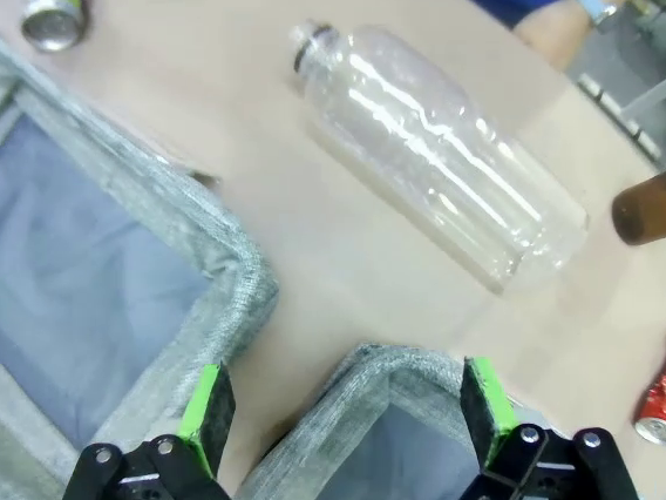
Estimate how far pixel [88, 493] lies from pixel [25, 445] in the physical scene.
roughly 24.0 cm
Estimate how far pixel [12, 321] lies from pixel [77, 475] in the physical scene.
roughly 24.8 cm
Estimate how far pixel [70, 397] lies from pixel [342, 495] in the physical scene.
roughly 20.3 cm
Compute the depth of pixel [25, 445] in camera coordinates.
roughly 22.2 cm
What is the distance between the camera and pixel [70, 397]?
roughly 24.6 cm
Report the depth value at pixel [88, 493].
roughly 7.1 cm
